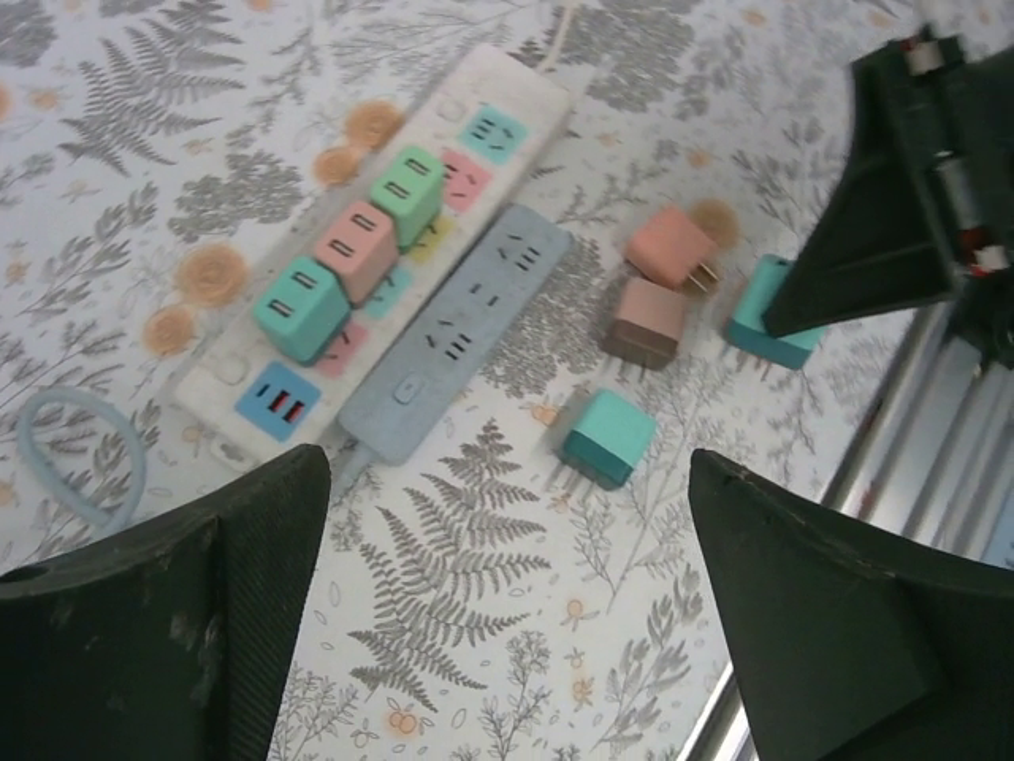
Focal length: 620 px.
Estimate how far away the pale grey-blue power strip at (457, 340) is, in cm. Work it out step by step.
Real size ≈ 4.6 cm
Edges: (421, 311), (484, 362)
Apparent size = √((484 − 421)² + (362 − 311)²) = 81 px
Distance = focal length × real size / apparent size = 620 × 4.6 / 81 = 35.2 cm
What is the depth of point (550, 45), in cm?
45.3
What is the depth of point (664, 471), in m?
0.373
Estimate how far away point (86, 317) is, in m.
0.362
